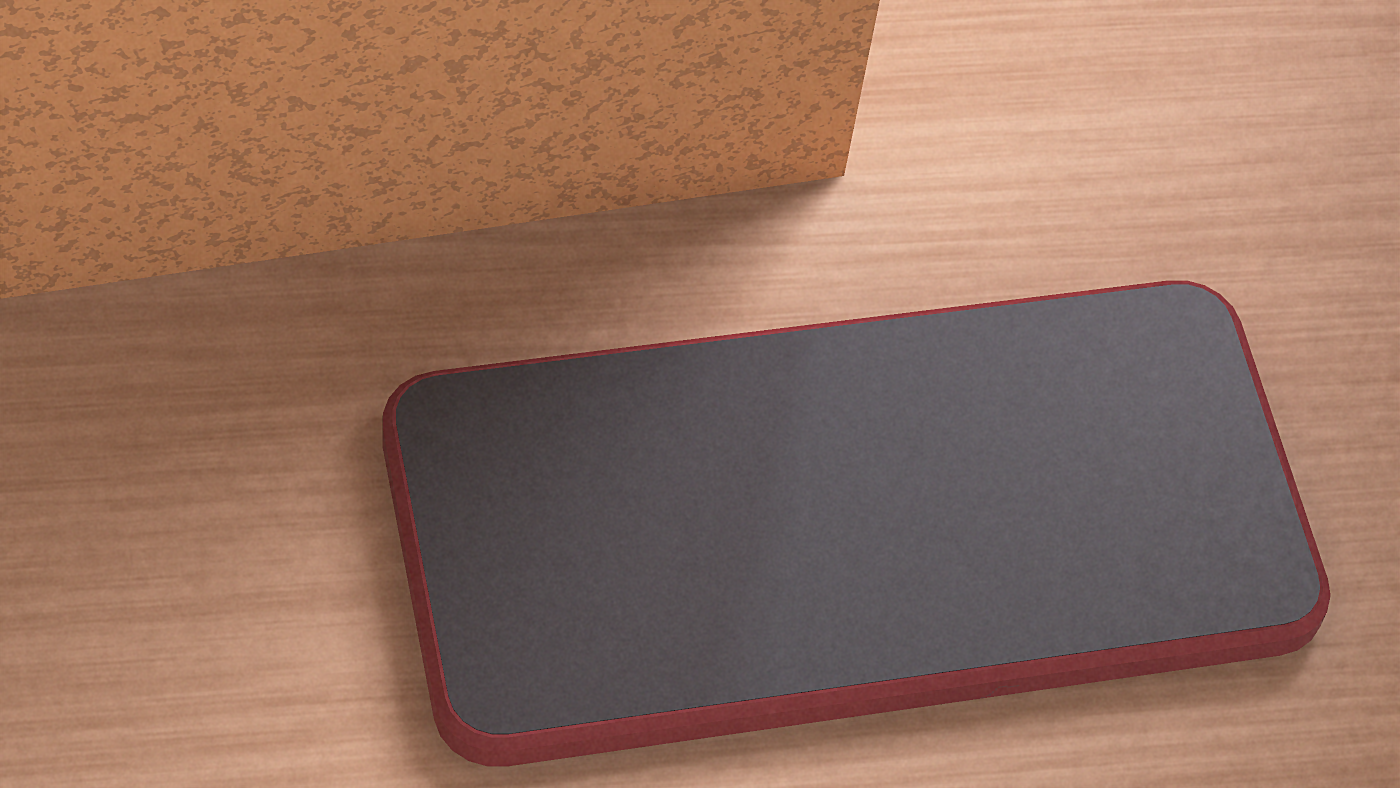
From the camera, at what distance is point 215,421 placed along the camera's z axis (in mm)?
591

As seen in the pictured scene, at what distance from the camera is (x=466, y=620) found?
566 mm

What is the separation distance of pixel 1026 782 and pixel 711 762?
0.05 meters

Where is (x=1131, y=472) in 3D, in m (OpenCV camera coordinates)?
(0.068, 0.012, 0.591)

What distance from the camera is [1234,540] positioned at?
586mm

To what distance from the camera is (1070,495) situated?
1.929 ft

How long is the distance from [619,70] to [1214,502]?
116 millimetres

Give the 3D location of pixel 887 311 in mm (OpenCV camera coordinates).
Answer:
(31, -14, 614)

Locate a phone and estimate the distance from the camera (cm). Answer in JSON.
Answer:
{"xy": [844, 520], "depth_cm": 58.2}

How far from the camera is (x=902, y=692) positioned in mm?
568

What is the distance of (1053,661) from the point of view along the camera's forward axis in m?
0.57

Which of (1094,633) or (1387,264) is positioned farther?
(1387,264)

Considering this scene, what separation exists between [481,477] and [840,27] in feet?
0.30

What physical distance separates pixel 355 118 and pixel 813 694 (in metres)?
0.12

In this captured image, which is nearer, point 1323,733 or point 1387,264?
point 1323,733

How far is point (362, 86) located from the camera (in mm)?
576

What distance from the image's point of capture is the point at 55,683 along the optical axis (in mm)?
563
